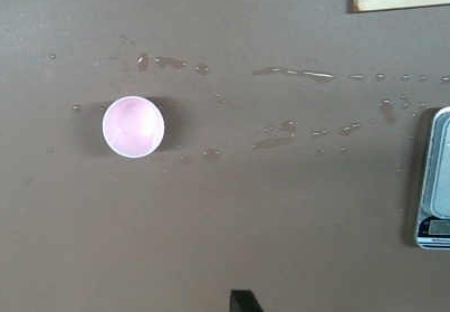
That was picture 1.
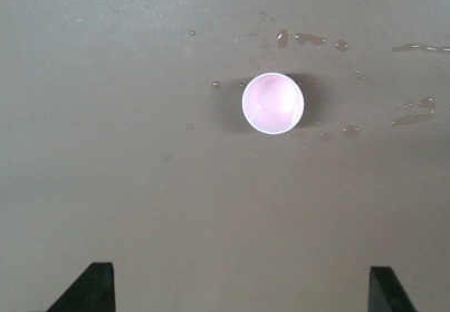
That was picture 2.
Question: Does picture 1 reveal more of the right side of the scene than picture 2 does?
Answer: yes

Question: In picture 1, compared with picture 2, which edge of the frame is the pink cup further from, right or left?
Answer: right

